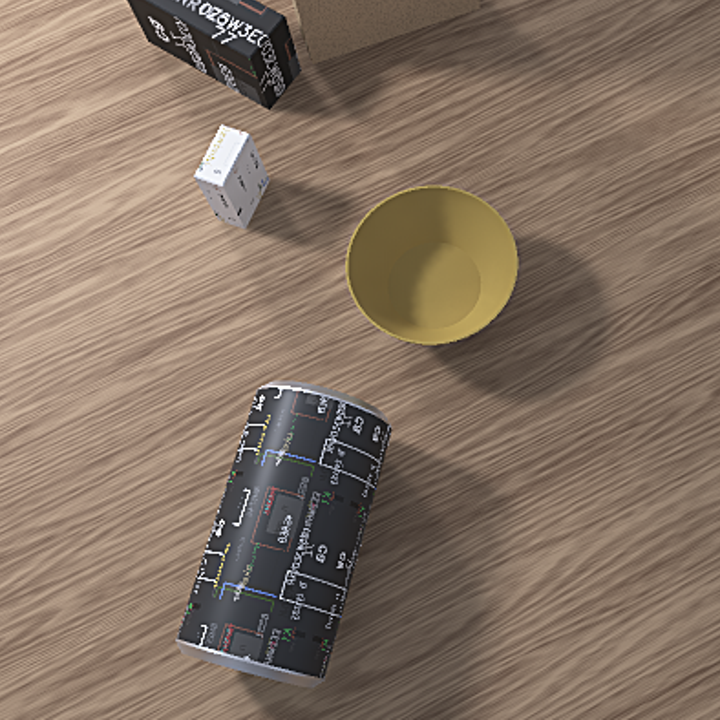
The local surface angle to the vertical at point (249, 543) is 77 degrees.
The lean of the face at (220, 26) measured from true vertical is 89 degrees.
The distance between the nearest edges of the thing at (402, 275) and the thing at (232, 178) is 67mm.
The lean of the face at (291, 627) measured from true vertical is 55 degrees.
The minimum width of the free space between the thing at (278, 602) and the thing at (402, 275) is 37mm.
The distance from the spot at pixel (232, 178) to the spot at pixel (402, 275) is 100mm.
